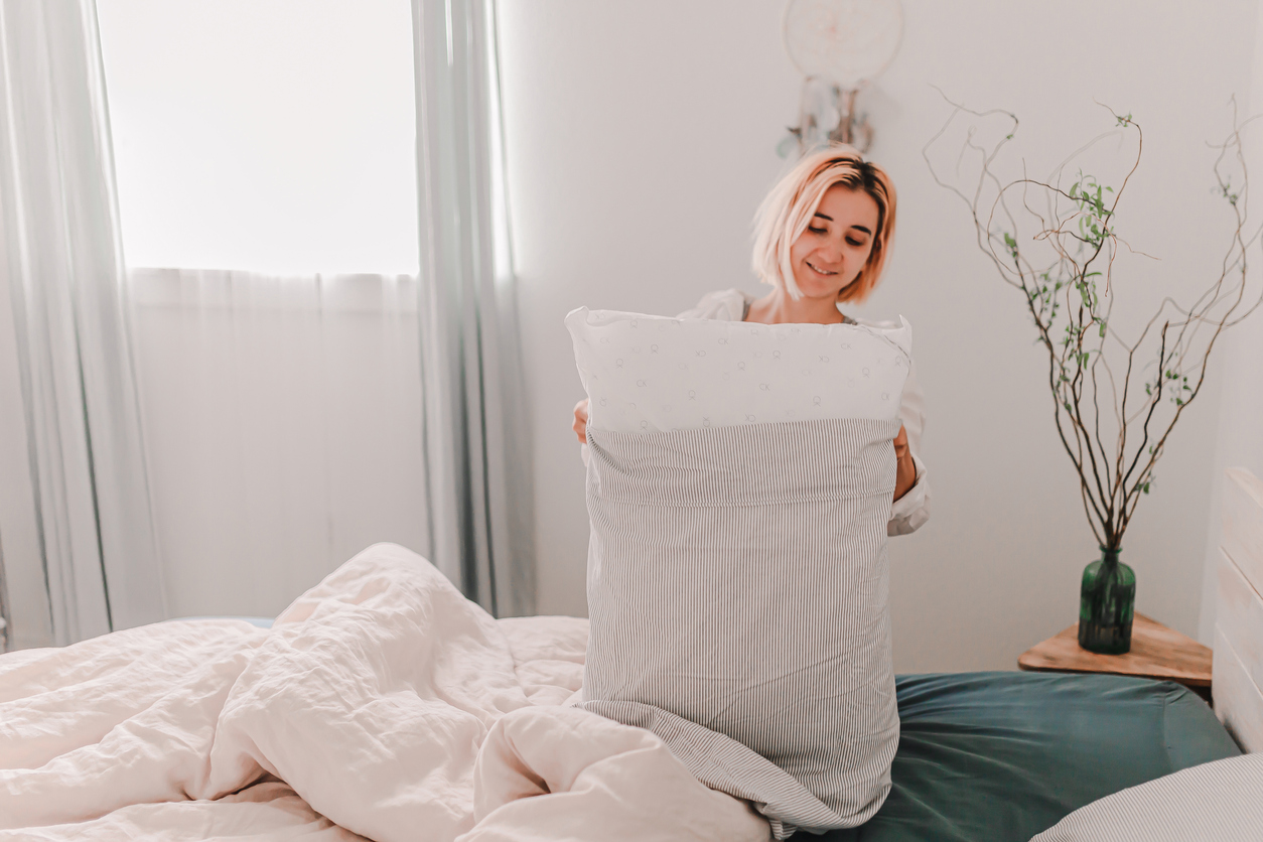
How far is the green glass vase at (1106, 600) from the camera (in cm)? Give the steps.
Edge pixels: (1111, 550), (1103, 653)
Actual size ≈ 19.0 cm
Apparent size = √((1111 - 1103)² + (653 - 550)²) = 103 px
Focal length ≈ 870 px
Depth = focal length · actual size / apparent size = 870 · 19.0 / 103 = 160.5 cm
